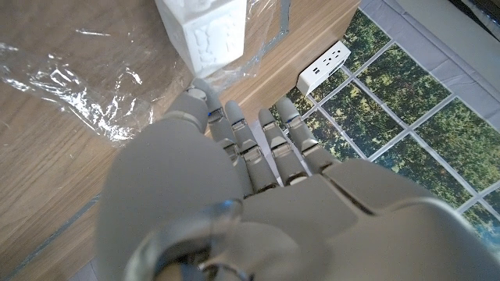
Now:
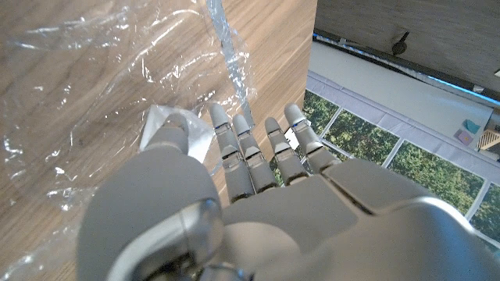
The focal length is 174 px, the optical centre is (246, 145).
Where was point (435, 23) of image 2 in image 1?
out of view
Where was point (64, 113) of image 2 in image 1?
out of view
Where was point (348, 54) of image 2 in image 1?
out of view
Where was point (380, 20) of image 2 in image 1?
out of view
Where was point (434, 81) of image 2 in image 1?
out of view
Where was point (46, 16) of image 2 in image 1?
out of view
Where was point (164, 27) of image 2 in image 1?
out of view
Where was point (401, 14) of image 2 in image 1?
out of view
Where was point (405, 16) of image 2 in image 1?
out of view
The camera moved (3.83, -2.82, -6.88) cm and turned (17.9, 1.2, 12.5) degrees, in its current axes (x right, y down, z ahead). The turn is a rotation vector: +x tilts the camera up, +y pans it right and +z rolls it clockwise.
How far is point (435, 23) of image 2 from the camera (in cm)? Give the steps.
In image 1: out of view, so can't triangulate
Estimated depth: about 109.6 cm
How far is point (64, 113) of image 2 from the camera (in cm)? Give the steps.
In image 1: out of view, so can't triangulate
Estimated depth: about 15.4 cm
